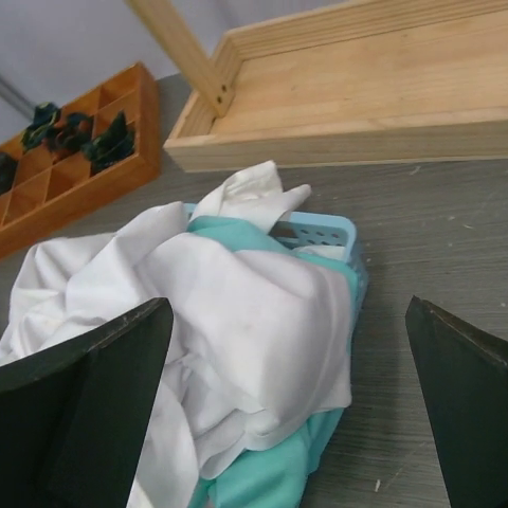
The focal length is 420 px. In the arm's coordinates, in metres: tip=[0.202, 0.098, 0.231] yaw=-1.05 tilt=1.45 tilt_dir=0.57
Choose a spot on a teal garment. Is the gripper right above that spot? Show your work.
Teal garment: at (268, 476)
Where the gripper would land: (404, 422)
Gap right in the image ≈ -0.059 m
Gap up in the image ≈ -0.045 m
Image right, in the arm's axes = (cos(yaw), sin(yaw)) = (cos(-1.05), sin(-1.05)) = (0.498, -0.867)
Image up, in the arm's axes = (-sin(yaw), cos(yaw)) = (0.867, 0.498)
Move = gap right · image right + gap up · image up = -0.059 · (0.498, -0.867) + (-0.045) · (0.867, 0.498) = (-0.068, 0.029) m
Goal = tip + move = (0.202, 0.098) + (-0.068, 0.029) = (0.134, 0.127) m
Distance to move = √((-0.068)² + 0.029²) = 0.074 m
Lined up (within 0.02 m)? 0.074 ≥ 0.02, so no
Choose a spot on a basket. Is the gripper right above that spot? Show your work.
Basket: at (315, 228)
Where the gripper would land: (404, 422)
Gap right in the image ≈ -0.038 m
Gap up in the image ≈ 0.144 m
Image right, in the arm's axes = (cos(yaw), sin(yaw)) = (cos(-1.05), sin(-1.05)) = (0.498, -0.867)
Image up, in the arm's axes = (-sin(yaw), cos(yaw)) = (0.867, 0.498)
Move = gap right · image right + gap up · image up = -0.038 · (0.498, -0.867) + 0.144 · (0.867, 0.498) = (0.106, 0.105) m
Goal = tip + move = (0.202, 0.098) + (0.106, 0.105) = (0.308, 0.203) m
Distance to move = √(0.106² + 0.105²) = 0.149 m
Lined up (within 0.02 m)? 0.149 ≥ 0.02, so no
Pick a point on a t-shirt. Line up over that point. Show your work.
T-shirt: at (236, 318)
Where the gripper would land: (404, 422)
Gap right in the image ≈ -0.057 m
Gap up in the image ≈ 0.030 m
Image right, in the arm's axes = (cos(yaw), sin(yaw)) = (cos(-1.05), sin(-1.05)) = (0.498, -0.867)
Image up, in the arm's axes = (-sin(yaw), cos(yaw)) = (0.867, 0.498)
Move = gap right · image right + gap up · image up = -0.057 · (0.498, -0.867) + 0.030 · (0.867, 0.498) = (-0.002, 0.064) m
Goal = tip + move = (0.202, 0.098) + (-0.002, 0.064) = (0.200, 0.162) m
Distance to move = √((-0.002)² + 0.064²) = 0.064 m
Lined up to begin with (within 0.02 m)? 0.064 ≥ 0.02, so no
